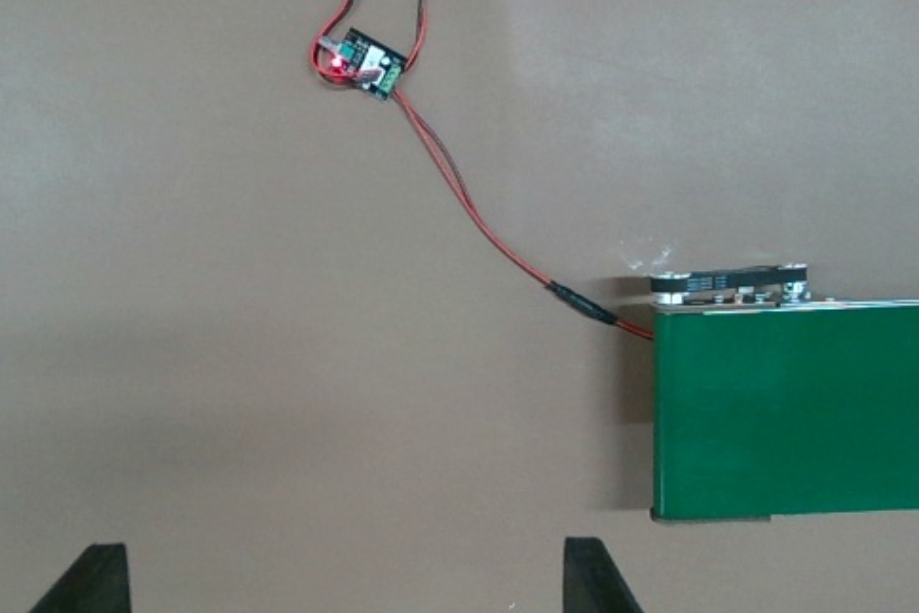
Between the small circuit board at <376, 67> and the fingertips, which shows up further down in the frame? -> The fingertips are further down in the frame.
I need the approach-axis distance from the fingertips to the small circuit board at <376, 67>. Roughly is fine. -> 0.40 m ahead.
